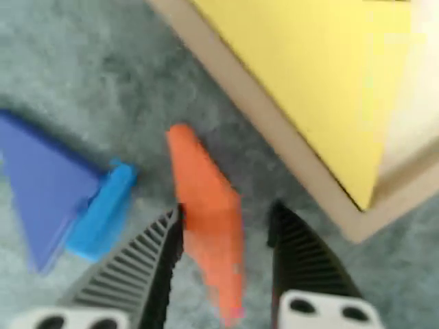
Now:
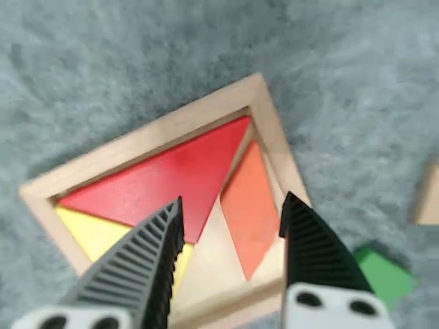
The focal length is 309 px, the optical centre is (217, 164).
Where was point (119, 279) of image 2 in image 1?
on the gripper
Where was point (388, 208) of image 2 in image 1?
out of view
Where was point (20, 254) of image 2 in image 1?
[149, 114]
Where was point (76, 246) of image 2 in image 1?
[227, 61]
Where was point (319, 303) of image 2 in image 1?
on the gripper
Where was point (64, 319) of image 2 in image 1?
on the gripper
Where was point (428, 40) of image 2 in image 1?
out of view
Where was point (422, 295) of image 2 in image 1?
out of view
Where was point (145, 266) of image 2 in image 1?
on the gripper
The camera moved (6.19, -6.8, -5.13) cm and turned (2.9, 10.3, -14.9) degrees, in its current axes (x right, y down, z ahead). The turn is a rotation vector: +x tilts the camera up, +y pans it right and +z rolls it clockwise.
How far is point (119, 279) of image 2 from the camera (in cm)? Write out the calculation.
Match in image 1: it moves with the camera, so can't triangulate
Depth ≈ 8.4 cm
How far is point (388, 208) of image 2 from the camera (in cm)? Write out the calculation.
Match in image 1: out of view, so can't triangulate
Depth ≈ 16.9 cm
